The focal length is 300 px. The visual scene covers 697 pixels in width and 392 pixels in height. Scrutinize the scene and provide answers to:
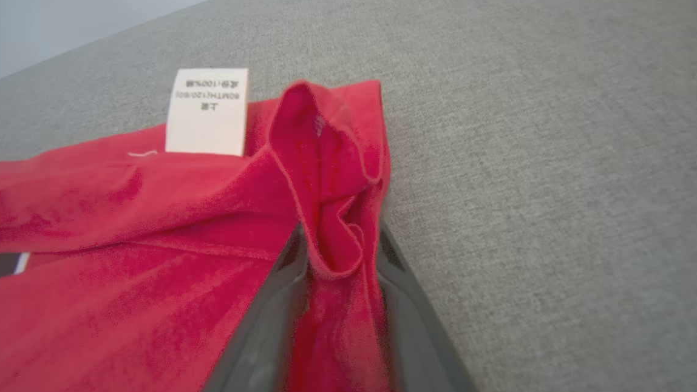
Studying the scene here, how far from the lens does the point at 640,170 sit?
9.8 cm

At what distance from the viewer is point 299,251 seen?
0.284 ft

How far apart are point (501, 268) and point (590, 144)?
6.1cm

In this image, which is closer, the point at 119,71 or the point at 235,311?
the point at 235,311

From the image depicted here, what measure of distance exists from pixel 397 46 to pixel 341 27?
0.144 feet

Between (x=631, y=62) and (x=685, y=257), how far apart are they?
0.303 feet

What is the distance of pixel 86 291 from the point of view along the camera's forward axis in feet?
0.339

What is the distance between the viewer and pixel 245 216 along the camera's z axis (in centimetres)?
10.7

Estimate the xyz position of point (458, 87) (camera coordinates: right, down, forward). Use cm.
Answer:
(4.9, -4.8, 13.5)

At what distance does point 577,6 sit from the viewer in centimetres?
16.0

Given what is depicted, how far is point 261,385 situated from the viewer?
53 millimetres

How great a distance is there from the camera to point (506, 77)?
134 mm

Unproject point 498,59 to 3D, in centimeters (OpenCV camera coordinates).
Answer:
(7.0, -6.3, 14.2)

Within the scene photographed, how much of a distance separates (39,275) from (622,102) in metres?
0.236

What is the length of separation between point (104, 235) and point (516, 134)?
6.33 inches

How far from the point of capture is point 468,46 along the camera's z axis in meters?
0.151

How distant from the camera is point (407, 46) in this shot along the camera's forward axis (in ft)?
0.525

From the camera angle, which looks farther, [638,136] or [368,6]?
[368,6]

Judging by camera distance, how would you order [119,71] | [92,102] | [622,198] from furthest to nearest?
[119,71] > [92,102] > [622,198]

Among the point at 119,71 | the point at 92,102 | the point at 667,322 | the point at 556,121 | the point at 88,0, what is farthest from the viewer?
the point at 88,0

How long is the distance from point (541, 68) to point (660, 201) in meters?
0.074

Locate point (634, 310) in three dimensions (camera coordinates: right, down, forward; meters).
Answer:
(0.080, 0.032, 0.077)

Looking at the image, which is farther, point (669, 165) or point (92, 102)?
point (92, 102)
